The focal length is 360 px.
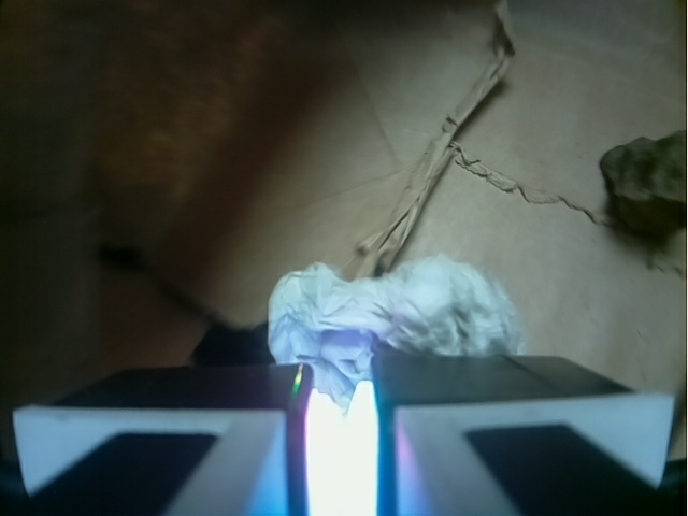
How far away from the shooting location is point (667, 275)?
10.1 cm

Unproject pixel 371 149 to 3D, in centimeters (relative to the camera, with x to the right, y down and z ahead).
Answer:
(1.6, -4.2, 13.1)

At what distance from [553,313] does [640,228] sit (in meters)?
0.04

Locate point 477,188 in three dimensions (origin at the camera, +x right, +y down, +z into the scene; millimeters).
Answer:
(52, -26, 121)

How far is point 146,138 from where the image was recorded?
127 millimetres

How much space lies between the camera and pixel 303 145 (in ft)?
0.45

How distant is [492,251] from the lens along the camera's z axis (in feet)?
0.38

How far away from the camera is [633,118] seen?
116 millimetres

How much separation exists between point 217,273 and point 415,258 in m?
0.07

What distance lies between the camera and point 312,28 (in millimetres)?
150

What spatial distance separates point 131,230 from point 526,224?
142 mm

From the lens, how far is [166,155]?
13.5 cm

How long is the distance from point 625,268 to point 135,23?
17.4cm

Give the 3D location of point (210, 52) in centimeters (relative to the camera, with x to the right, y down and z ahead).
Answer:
(-4.5, -8.2, 13.3)

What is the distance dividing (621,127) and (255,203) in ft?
0.45

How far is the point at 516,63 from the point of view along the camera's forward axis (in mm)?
130

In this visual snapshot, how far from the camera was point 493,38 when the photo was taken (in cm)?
12.9

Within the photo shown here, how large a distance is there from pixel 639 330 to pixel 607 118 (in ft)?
0.25
